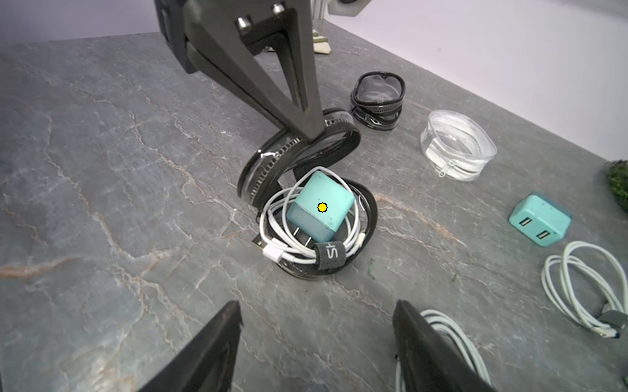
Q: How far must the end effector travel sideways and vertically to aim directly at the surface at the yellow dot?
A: For a straight-on approach to the surface at the yellow dot, shift the end effector 0.2 inches to the right and 0.5 inches up.
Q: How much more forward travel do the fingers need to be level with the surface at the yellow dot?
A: The forward distance from the fingertips along the gripper's axis to the surface at the yellow dot is 2.6 inches.
